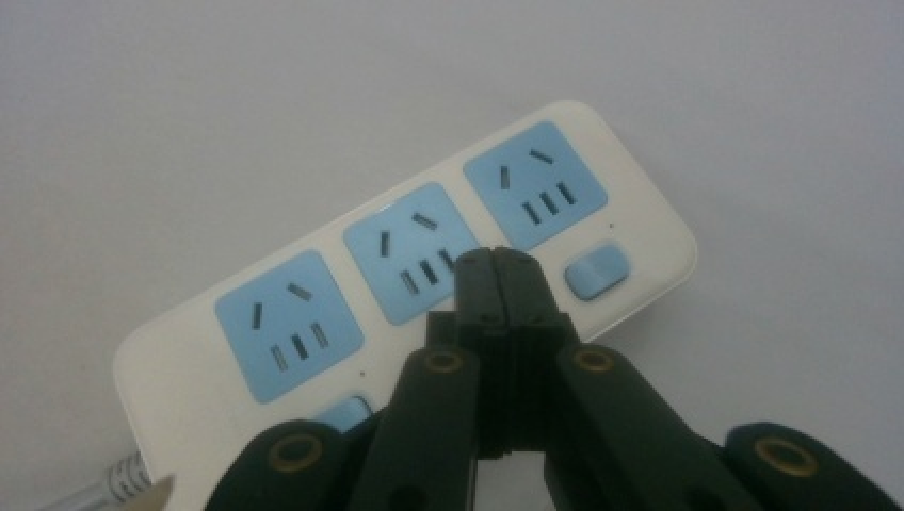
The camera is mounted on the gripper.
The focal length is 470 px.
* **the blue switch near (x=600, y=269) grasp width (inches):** 0.4
